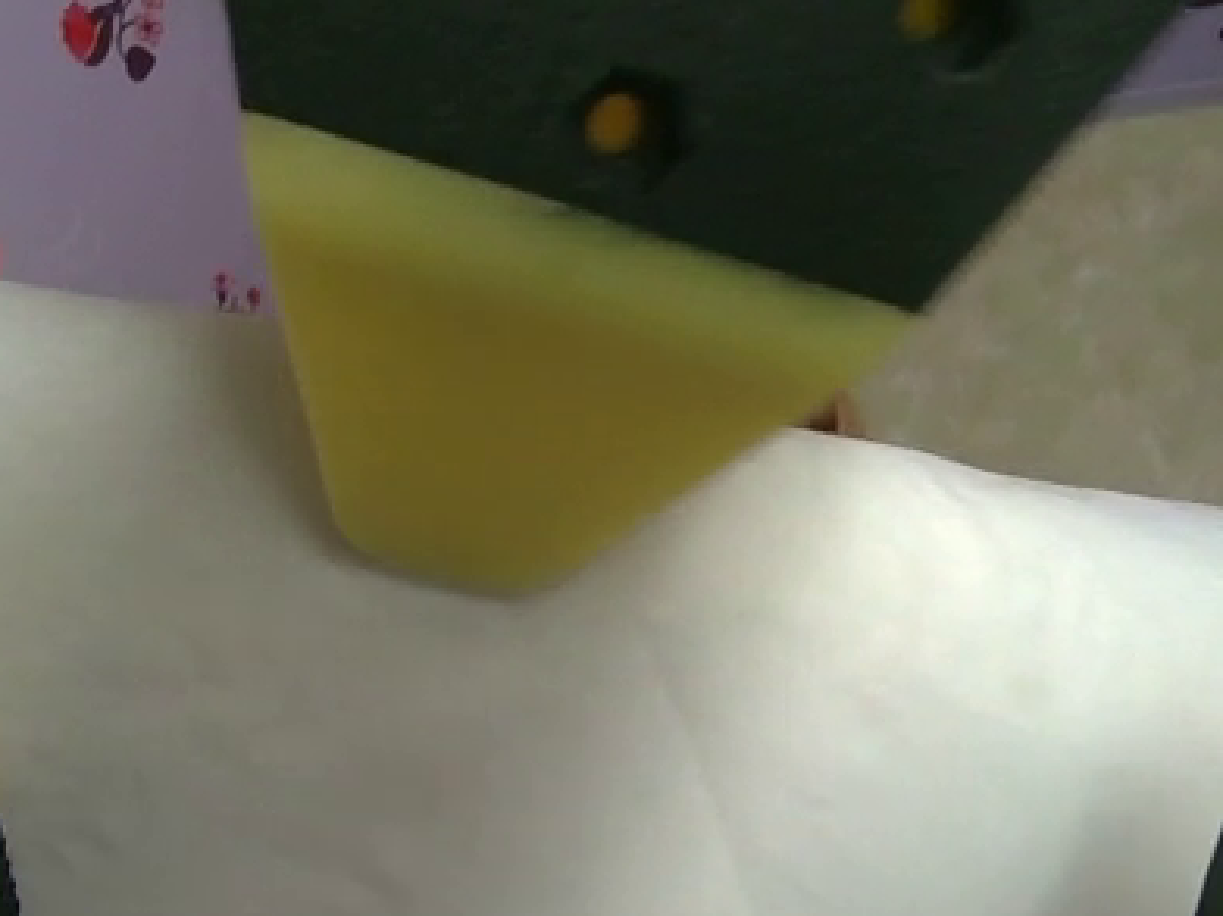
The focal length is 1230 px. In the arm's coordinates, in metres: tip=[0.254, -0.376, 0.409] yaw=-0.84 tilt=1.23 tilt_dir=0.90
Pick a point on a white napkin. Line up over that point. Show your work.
White napkin: at (777, 842)
Spot straight below the gripper: (680, 862)
Gap right in the picture ≈ 0.007 m
Gap up in the picture ≈ 0.002 m
Picture right, in the arm's axes = (cos(yaw), sin(yaw)) = (cos(-0.84), sin(-0.84)) = (0.667, -0.745)
Picture up, in the arm's axes = (-sin(yaw), cos(yaw)) = (0.745, 0.667)
Move = gap right × picture right + gap up × picture up = 0.007 × (0.667, -0.745) + 0.002 × (0.745, 0.667) = (0.006, -0.004) m
Goal = tip + move = (0.254, -0.376) + (0.006, -0.004) = (0.260, -0.380) m
Distance to move = √(0.006² + (-0.004)²) = 0.007 m
Lined up already (within 0.02 m)? 0.007 < 0.02, so yes
